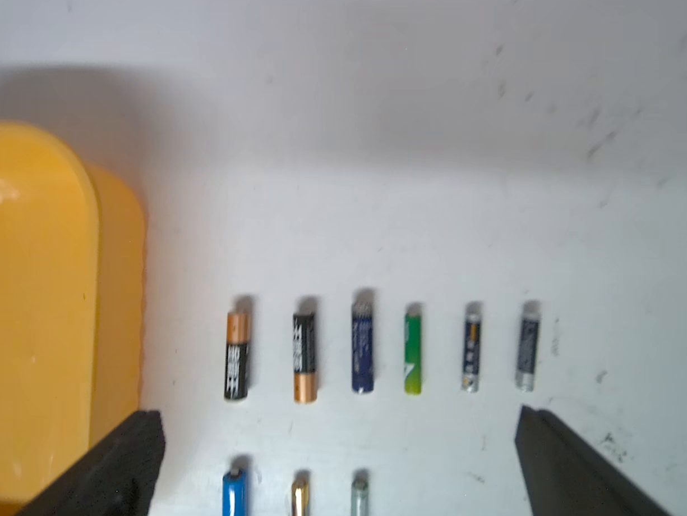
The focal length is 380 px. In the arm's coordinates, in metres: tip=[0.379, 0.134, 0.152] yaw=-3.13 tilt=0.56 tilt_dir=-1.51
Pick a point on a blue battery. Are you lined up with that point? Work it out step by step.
Blue battery: at (360, 311)
Spot straight below the gripper: (344, 327)
Gap right in the image ≈ 0.009 m
Gap up in the image ≈ 0.010 m
Image right, in the arm's axes = (cos(yaw), sin(yaw)) = (cos(-3.13), sin(-3.13)) = (-1.000, -0.012)
Image up, in the arm's axes = (-sin(yaw), cos(yaw)) = (0.012, -1.000)
Move = gap right · image right + gap up · image up = 0.009 · (-1.000, -0.012) + 0.010 · (0.012, -1.000) = (-0.009, -0.010) m
Goal = tip + move = (0.379, 0.134) + (-0.009, -0.010) = (0.370, 0.124) m
Distance to move = √((-0.009)² + (-0.010)²) = 0.013 m
Lined up (within 0.02 m)? 0.013 < 0.02, so yes
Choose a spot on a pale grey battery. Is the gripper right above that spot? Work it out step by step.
Pale grey battery: at (360, 489)
Spot straight below the gripper: (344, 327)
Gap right in the image ≈ 0.010 m
Gap up in the image ≈ -0.087 m
Image right, in the arm's axes = (cos(yaw), sin(yaw)) = (cos(-3.13), sin(-3.13)) = (-1.000, -0.012)
Image up, in the arm's axes = (-sin(yaw), cos(yaw)) = (0.012, -1.000)
Move = gap right · image right + gap up · image up = 0.010 · (-1.000, -0.012) + (-0.087) · (0.012, -1.000) = (-0.011, 0.087) m
Goal = tip + move = (0.379, 0.134) + (-0.011, 0.087) = (0.368, 0.221) m
Distance to move = √((-0.011)² + 0.087²) = 0.088 m
Lined up (within 0.02 m)? 0.088 ≥ 0.02, so no
